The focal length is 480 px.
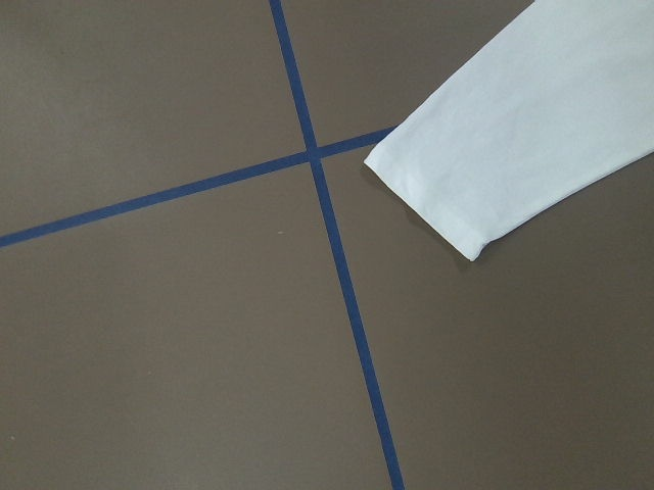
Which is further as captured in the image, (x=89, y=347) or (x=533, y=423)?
(x=89, y=347)

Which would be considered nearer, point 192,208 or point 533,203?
point 533,203

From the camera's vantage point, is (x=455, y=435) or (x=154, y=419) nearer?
(x=455, y=435)

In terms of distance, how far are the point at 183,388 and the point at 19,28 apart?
1.250 ft

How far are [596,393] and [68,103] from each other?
1.757 ft

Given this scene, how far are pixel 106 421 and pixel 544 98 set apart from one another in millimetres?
481

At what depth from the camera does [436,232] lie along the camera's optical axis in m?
0.408

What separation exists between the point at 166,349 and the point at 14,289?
0.525 feet

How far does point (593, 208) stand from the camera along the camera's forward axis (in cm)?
39.5

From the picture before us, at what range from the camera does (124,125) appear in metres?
0.443

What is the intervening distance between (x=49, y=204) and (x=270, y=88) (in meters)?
0.235

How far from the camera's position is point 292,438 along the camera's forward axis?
41.6 cm

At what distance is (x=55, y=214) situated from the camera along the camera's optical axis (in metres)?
0.447

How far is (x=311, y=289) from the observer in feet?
1.373

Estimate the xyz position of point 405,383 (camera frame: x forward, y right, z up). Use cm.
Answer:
(40.7, 6.6, -11.6)

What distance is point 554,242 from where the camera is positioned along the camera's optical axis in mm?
397

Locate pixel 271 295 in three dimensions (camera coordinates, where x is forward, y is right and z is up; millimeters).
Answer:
(422, -50, -42)

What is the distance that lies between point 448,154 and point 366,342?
177 mm

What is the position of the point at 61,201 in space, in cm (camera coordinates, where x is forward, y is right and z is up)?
(44.7, -25.0, 4.4)

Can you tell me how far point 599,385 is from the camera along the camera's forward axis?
390mm

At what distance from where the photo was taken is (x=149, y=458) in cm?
42.9
